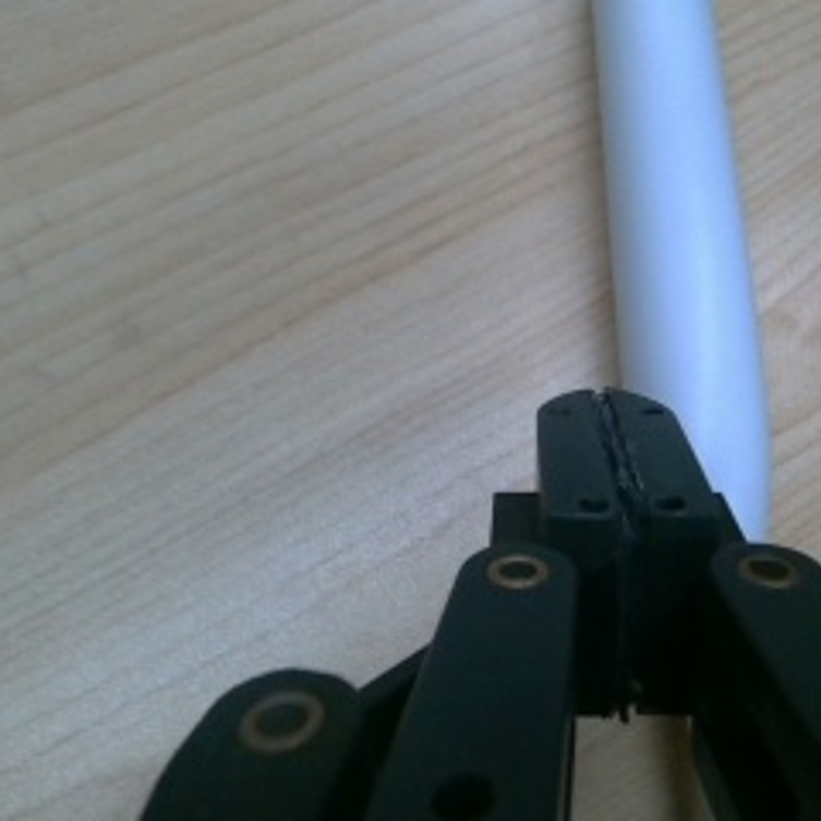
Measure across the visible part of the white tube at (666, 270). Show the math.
Actual span ≈ 2.5 cm
Edges: (615, 276), (748, 263)
Span in the image = √((748 - 615)² + (276 - 263)²) = 134 px
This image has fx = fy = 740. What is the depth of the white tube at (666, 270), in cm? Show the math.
Depth = focal length · actual span / span in the image = 740 · 2.5 / 134 = 13.8 cm
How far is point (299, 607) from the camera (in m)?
0.12
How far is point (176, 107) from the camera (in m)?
0.16
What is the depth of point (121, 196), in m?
0.15
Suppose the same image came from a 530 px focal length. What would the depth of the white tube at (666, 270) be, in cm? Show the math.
Depth = focal length · actual span / span in the image = 530 · 2.5 / 134 = 9.9 cm
